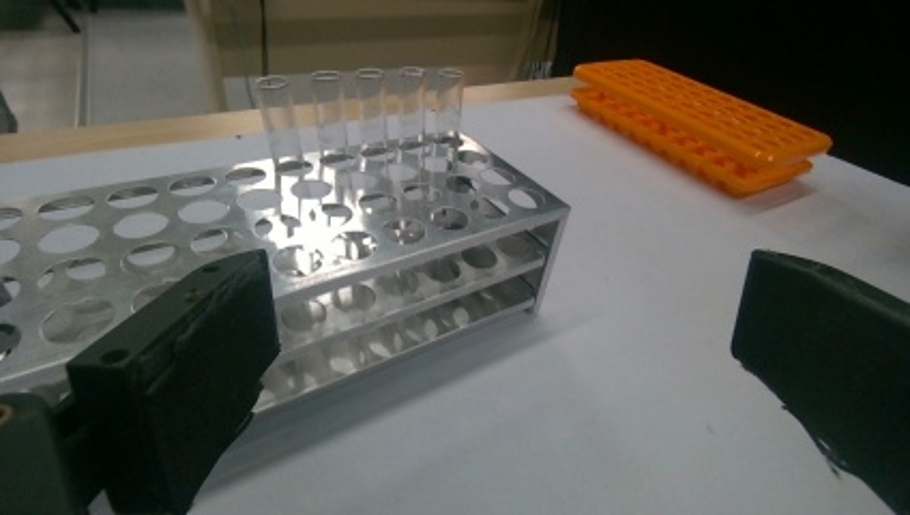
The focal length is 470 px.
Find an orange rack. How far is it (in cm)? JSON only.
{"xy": [735, 144], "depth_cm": 40.7}
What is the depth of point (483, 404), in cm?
22.1
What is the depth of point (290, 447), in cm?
19.2
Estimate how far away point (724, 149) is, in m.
0.416
